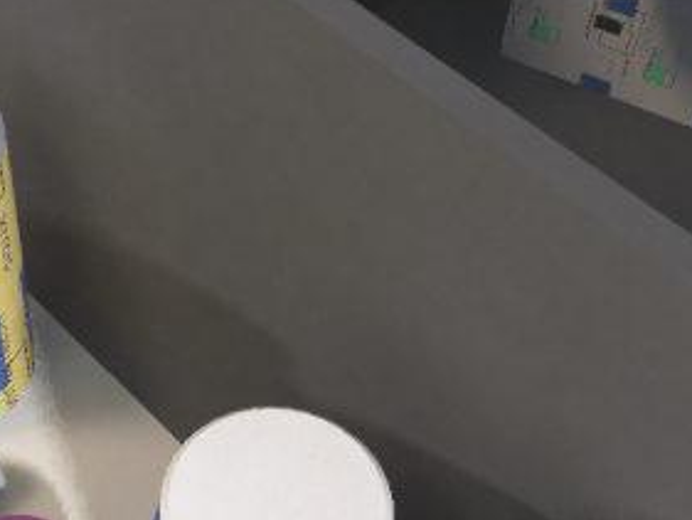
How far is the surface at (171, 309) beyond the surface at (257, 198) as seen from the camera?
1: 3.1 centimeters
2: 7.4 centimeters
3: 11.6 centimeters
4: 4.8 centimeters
2: 7.4 centimeters
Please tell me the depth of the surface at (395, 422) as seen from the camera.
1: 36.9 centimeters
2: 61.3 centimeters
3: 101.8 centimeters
1: 36.9 centimeters
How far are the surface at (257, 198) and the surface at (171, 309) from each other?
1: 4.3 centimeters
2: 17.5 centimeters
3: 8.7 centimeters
3: 8.7 centimeters
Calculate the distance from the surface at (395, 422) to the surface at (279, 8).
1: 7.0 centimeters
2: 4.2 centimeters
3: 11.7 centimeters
3: 11.7 centimeters
